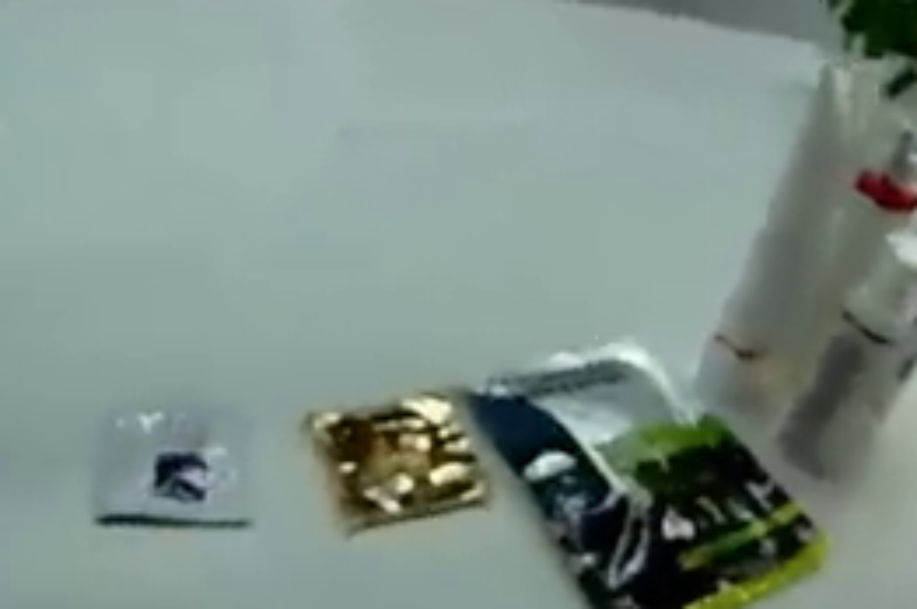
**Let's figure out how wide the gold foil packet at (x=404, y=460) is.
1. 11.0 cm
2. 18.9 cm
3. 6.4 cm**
3.

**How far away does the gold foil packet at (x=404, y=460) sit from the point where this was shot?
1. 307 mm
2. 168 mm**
1.

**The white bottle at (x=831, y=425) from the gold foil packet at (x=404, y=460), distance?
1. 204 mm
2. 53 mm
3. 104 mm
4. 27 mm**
1.

